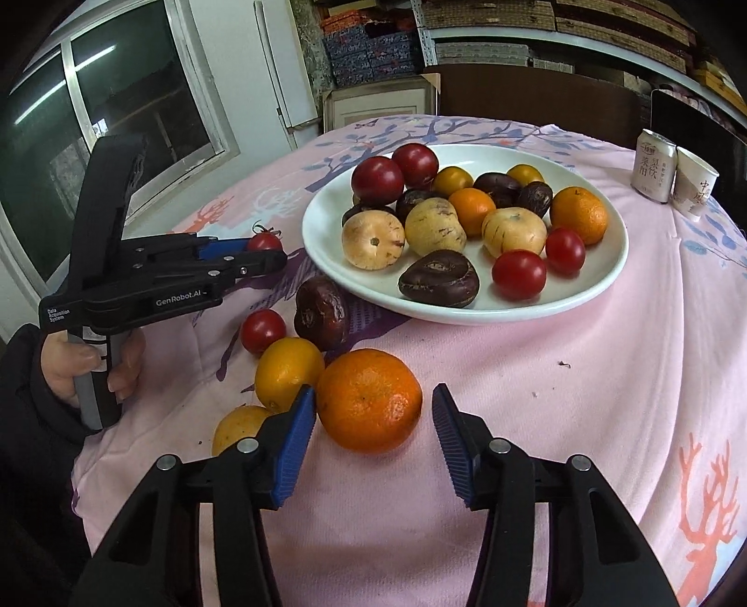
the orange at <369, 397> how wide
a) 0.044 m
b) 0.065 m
a)

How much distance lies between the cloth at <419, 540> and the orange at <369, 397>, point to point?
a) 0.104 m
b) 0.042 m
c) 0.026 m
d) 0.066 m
d)

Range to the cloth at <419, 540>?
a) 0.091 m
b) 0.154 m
a)

